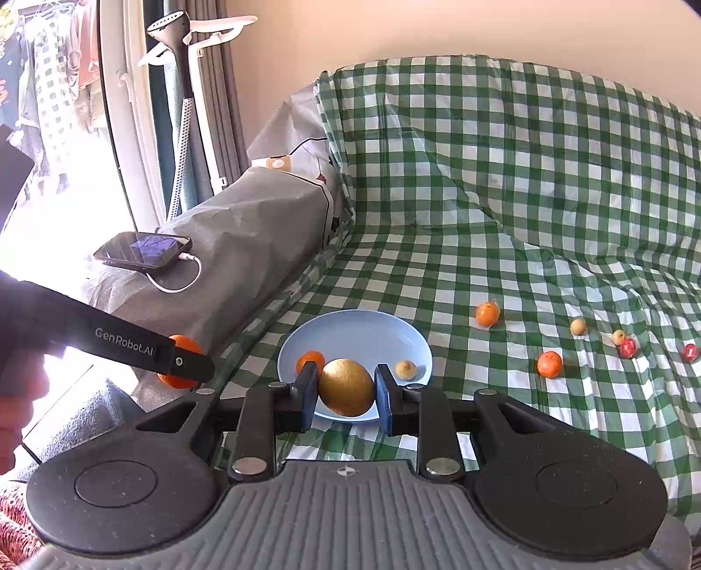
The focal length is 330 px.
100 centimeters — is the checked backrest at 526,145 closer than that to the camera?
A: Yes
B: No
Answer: A
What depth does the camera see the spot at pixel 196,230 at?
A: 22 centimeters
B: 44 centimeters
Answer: B
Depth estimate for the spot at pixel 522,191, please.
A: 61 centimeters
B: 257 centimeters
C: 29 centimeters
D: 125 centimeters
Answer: A
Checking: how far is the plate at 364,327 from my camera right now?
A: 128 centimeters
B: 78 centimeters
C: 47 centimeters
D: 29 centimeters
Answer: C
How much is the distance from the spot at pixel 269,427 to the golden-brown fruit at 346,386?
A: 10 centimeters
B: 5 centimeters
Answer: B
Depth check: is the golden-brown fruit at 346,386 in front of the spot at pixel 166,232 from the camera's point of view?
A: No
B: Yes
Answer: B
